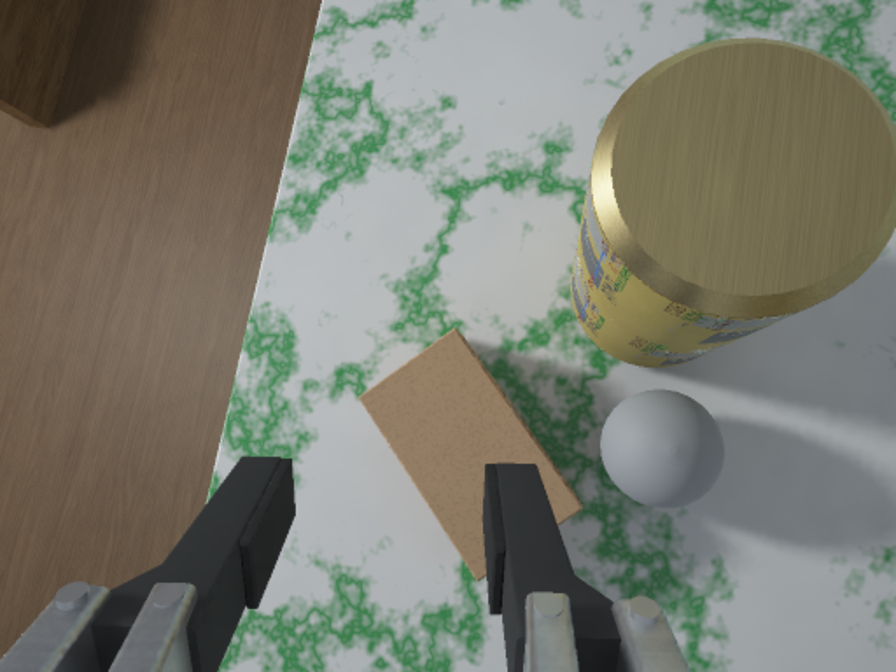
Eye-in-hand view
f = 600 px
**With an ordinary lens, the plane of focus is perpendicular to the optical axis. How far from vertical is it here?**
About 77 deg

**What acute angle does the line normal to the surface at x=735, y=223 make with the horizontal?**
About 90 deg

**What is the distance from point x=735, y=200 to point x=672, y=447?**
About 9.6 cm

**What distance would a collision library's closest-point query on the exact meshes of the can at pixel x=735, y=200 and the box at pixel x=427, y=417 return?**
About 4.2 cm

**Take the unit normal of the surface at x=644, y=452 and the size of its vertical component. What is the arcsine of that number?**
About 65 deg

